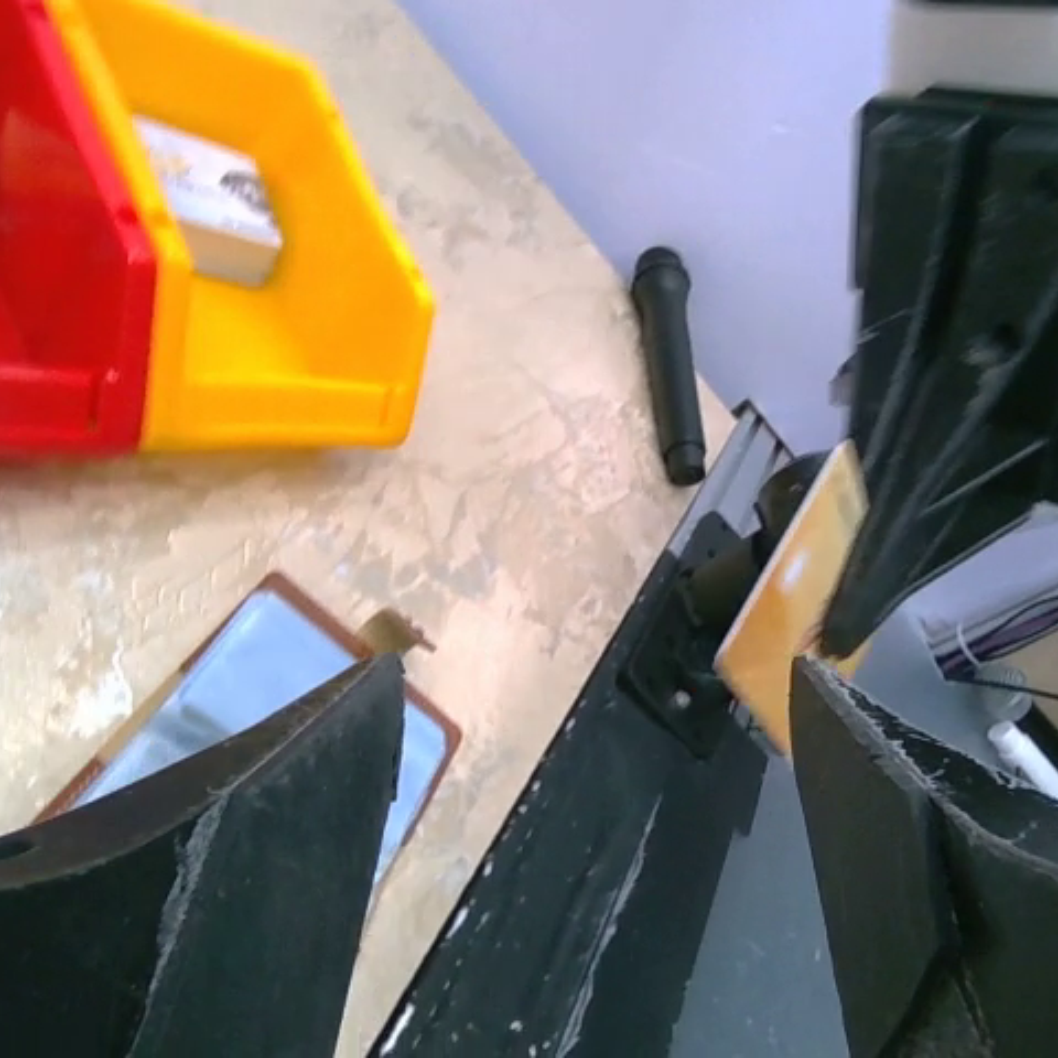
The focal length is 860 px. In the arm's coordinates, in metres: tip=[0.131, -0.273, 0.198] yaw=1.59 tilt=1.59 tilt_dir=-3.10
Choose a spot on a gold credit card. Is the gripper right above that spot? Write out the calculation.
Gold credit card: pixel (774, 629)
Spot straight below the gripper: (160, 947)
Gap right in the image ≈ 0.040 m
Gap up in the image ≈ 0.025 m
Image right, in the arm's axes = (cos(yaw), sin(yaw)) = (cos(1.59), sin(1.59)) = (-0.019, 1.000)
Image up, in the arm's axes = (-sin(yaw), cos(yaw)) = (-1.000, -0.019)
Move = gap right × image right + gap up × image up = 0.040 × (-0.019, 1.000) + 0.025 × (-1.000, -0.019) = (-0.026, 0.040) m
Target = tip + move = (0.131, -0.273) + (-0.026, 0.040) = (0.105, -0.233) m
Length of the move = √((-0.026)² + 0.040²) = 0.048 m
Lined up (within 0.02 m)? 0.048 ≥ 0.02, so no
